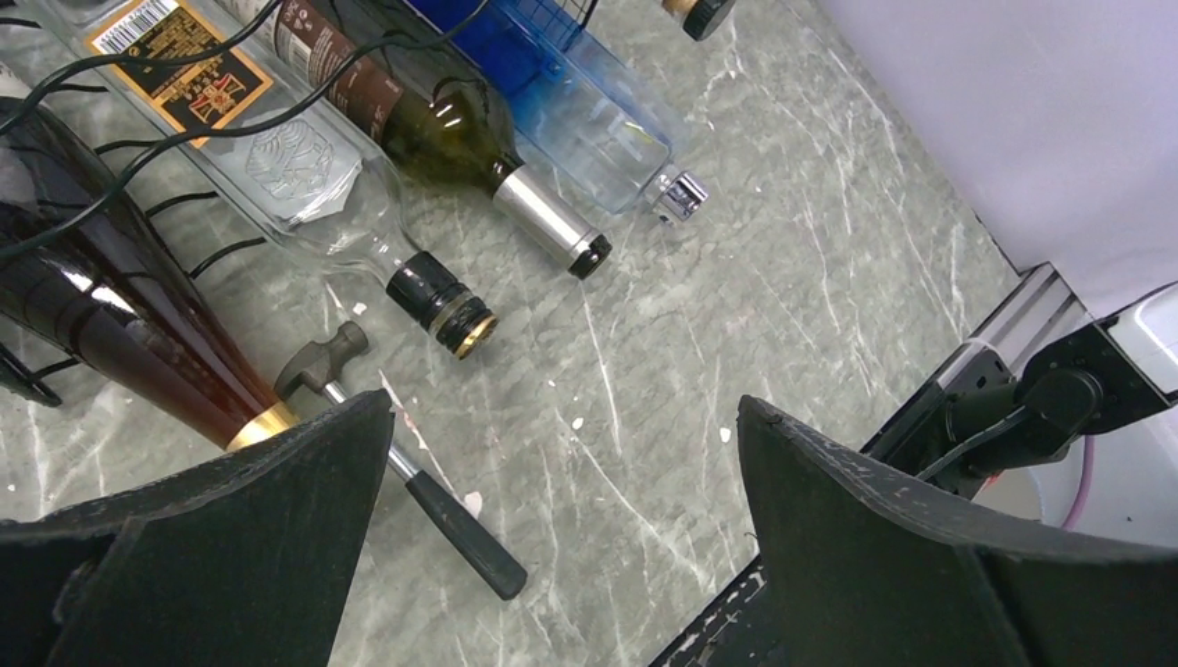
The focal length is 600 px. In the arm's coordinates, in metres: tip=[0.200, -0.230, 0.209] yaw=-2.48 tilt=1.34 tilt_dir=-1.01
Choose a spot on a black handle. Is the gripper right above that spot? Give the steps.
Black handle: at (500, 570)
Going straight down, the gripper lands at: (429, 511)
Error right in the picture: about 0.039 m
Error up in the picture: about -0.027 m
Picture right, in the arm's axes = (cos(yaw), sin(yaw)) = (cos(-2.48), sin(-2.48)) = (-0.789, -0.614)
Picture up, in the arm's axes = (-sin(yaw), cos(yaw)) = (0.614, -0.789)
Move = error right * picture right + error up * picture up = 0.039 * (-0.789, -0.614) + (-0.027) * (0.614, -0.789) = (-0.047, -0.003) m
Goal = tip + move = (0.200, -0.230) + (-0.047, -0.003) = (0.153, -0.233) m
Length of the move = sqrt((-0.047)^2 + (-0.003)^2) = 0.047 m
Lined up (within 0.02 m)? 0.047 >= 0.02, so no
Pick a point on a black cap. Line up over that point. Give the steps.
Black cap: at (591, 260)
Going straight down, the gripper lands at: (429, 511)
Error right in the picture: about 0.063 m
Error up in the picture: about 0.131 m
Picture right, in the arm's axes = (cos(yaw), sin(yaw)) = (cos(-2.48), sin(-2.48)) = (-0.789, -0.614)
Picture up, in the arm's axes = (-sin(yaw), cos(yaw)) = (0.614, -0.789)
Move = error right * picture right + error up * picture up = 0.063 * (-0.789, -0.614) + 0.131 * (0.614, -0.789) = (0.031, -0.142) m
Goal = tip + move = (0.200, -0.230) + (0.031, -0.142) = (0.231, -0.372) m
Length of the move = sqrt(0.031^2 + (-0.142)^2) = 0.145 m
Already lined up (within 0.02 m)? 0.145 >= 0.02, so no
